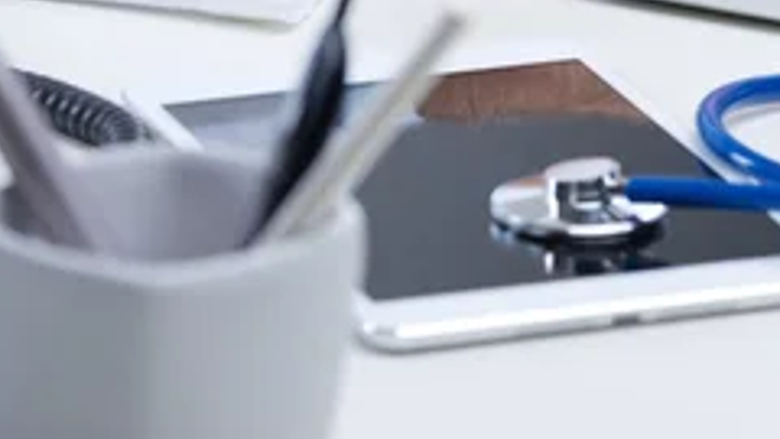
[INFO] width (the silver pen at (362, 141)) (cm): 1
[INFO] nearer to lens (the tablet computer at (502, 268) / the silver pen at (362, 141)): silver pen
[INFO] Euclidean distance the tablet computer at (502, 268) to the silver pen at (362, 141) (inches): 9
